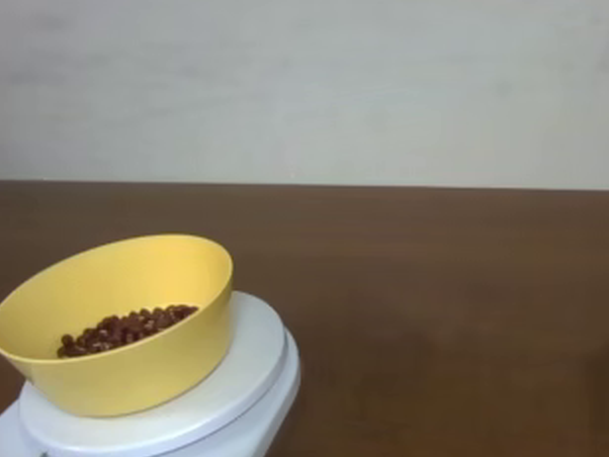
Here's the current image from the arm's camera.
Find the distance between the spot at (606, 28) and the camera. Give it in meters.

0.510 meters

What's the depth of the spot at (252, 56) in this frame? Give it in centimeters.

64.5 centimeters

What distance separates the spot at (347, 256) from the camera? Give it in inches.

20.9 inches

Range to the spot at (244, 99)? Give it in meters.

0.670 meters

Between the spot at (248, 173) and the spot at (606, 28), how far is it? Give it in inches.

15.0 inches

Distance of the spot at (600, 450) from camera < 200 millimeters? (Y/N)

N

